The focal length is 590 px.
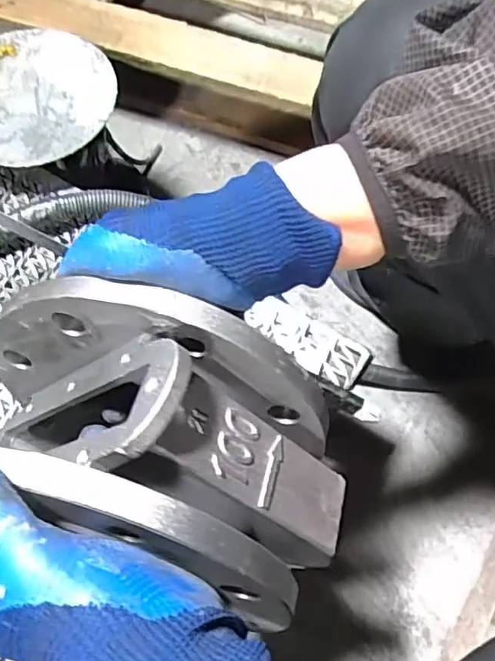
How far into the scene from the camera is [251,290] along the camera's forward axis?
29.0 cm

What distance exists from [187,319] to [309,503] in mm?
115

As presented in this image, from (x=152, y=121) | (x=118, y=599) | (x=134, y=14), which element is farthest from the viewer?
(x=152, y=121)

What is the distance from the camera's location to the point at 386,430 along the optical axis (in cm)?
68.4

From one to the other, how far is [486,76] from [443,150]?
34 millimetres

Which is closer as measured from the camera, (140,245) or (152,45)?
(140,245)

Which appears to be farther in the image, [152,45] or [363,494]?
[152,45]

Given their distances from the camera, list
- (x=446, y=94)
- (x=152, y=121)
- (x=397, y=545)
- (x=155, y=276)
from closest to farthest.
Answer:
1. (x=446, y=94)
2. (x=155, y=276)
3. (x=397, y=545)
4. (x=152, y=121)

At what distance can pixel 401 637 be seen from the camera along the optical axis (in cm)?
60.1

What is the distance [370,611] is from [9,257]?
51.2cm

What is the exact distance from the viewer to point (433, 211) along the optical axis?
274mm

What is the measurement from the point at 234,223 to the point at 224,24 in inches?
31.75

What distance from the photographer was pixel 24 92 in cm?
55.8

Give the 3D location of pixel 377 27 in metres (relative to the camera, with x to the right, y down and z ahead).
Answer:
(0.073, -0.170, 0.344)

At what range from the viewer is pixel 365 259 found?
0.297 meters

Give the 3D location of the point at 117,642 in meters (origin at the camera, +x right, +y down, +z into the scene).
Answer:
(-0.041, 0.097, 0.175)

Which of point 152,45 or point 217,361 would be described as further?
point 152,45

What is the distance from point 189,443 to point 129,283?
3.36 inches

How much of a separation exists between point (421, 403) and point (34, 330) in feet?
1.674

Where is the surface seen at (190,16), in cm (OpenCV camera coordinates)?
(-9.0, -48.6, 93.3)

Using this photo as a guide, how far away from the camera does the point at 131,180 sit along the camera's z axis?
0.741 metres

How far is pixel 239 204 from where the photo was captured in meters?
0.272

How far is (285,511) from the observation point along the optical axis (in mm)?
288
